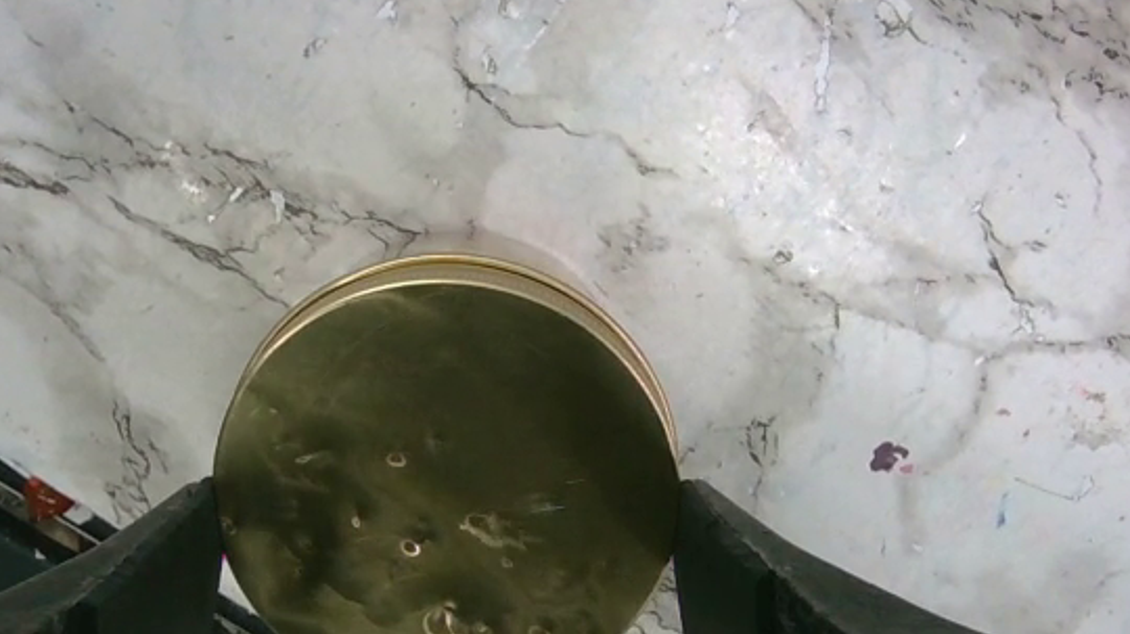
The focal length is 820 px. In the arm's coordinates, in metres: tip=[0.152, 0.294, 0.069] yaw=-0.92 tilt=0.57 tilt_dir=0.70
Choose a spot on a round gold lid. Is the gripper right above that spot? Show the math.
Round gold lid: at (446, 455)
Where the gripper would land: (459, 504)
Offset right in the picture ≈ -0.002 m
Offset up in the picture ≈ 0.013 m
Picture right, in the arm's axes = (cos(yaw), sin(yaw)) = (cos(-0.92), sin(-0.92)) = (0.606, -0.796)
Picture up, in the arm's axes = (-sin(yaw), cos(yaw)) = (0.796, 0.606)
Move = offset right · picture right + offset up · picture up = -0.002 · (0.606, -0.796) + 0.013 · (0.796, 0.606) = (0.009, 0.009) m
New position = tip + move = (0.152, 0.294) + (0.009, 0.009) = (0.161, 0.303) m
Distance to move = √(0.009² + 0.009²) = 0.013 m
Lined up (within 0.02 m)? 0.013 < 0.02, so yes
